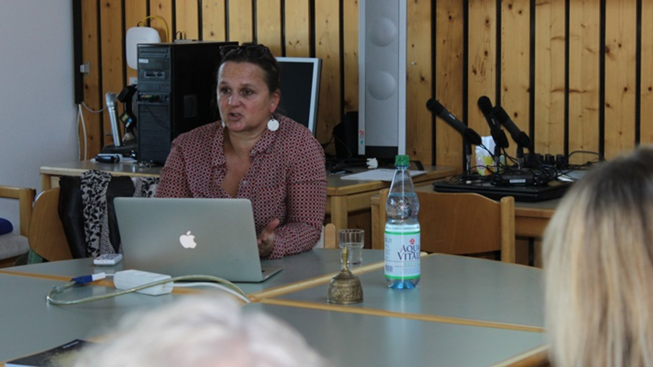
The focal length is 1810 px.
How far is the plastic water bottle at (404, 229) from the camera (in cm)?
426.6
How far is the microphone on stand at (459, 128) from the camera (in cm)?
753.7
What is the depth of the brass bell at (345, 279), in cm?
410.0
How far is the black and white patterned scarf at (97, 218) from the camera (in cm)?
648.3
